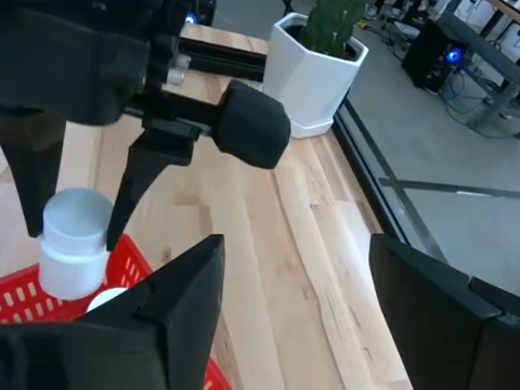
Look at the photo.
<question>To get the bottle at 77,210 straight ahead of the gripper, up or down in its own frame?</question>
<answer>down</answer>
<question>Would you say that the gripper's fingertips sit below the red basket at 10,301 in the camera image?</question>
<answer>no</answer>
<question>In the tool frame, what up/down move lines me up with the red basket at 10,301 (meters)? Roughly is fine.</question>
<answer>down 0.10</answer>
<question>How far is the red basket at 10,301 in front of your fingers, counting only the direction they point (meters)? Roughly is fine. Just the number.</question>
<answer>0.10</answer>
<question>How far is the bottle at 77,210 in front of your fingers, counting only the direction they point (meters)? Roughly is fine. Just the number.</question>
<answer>0.08</answer>
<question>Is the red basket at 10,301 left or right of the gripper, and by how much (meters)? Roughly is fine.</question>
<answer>left 0.19</answer>
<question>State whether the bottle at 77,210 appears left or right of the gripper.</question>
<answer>left</answer>
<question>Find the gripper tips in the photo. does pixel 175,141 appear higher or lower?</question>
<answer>higher</answer>
